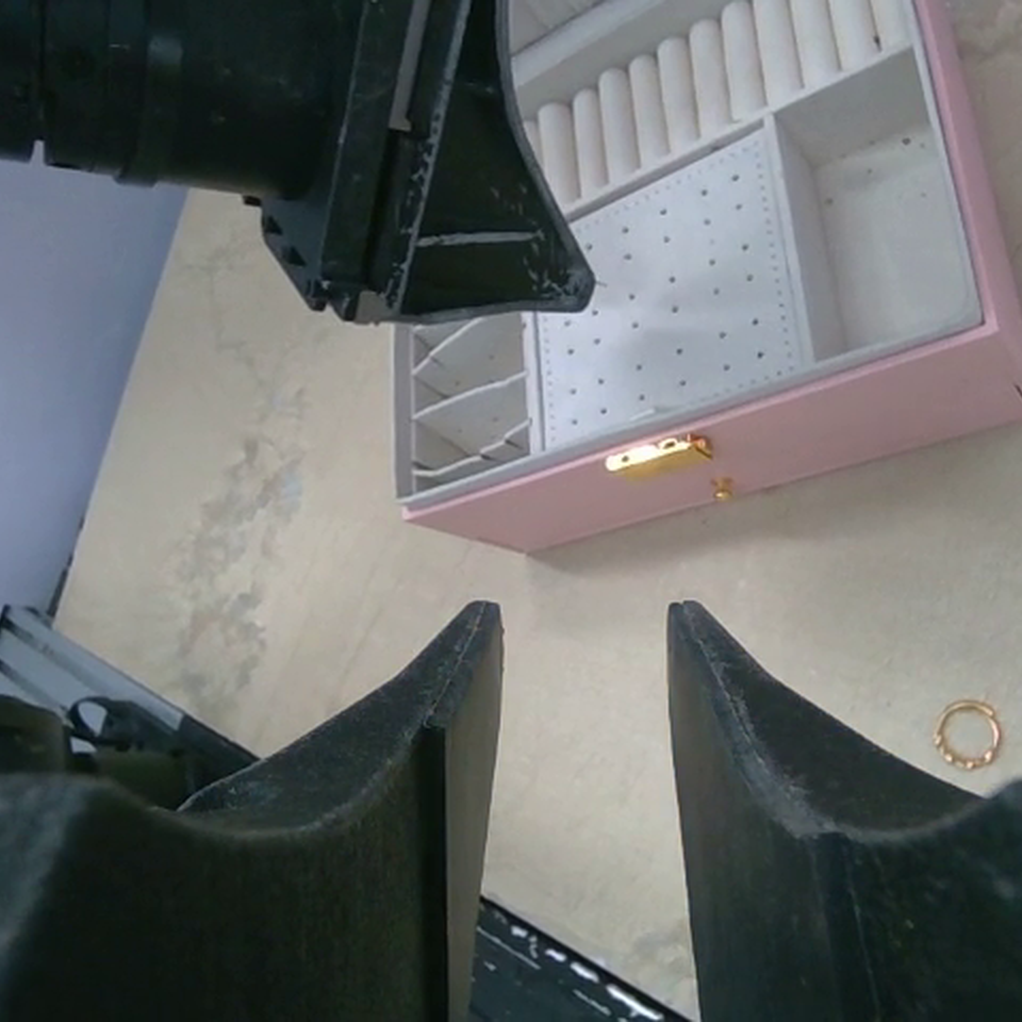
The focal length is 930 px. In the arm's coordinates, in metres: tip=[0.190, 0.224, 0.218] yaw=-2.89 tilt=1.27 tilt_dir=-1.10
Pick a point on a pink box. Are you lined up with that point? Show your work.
Pink box: pixel (797, 331)
Where the gripper would land if lowered vertically: (942, 721)
Offset right in the image ≈ -0.010 m
Offset up in the image ≈ 0.114 m
Image right, in the arm's axes = (cos(yaw), sin(yaw)) = (cos(-2.89), sin(-2.89)) = (-0.969, -0.249)
Image up, in the arm's axes = (-sin(yaw), cos(yaw)) = (0.249, -0.969)
Move = offset right × image right + offset up × image up = -0.010 × (-0.969, -0.249) + 0.114 × (0.249, -0.969) = (0.038, -0.108) m
New position = tip + move = (0.190, 0.224) + (0.038, -0.108) = (0.228, 0.116) m
Distance to move = √(0.038² + (-0.108)²) = 0.114 m
Lined up (within 0.02 m)? 0.114 ≥ 0.02, so no
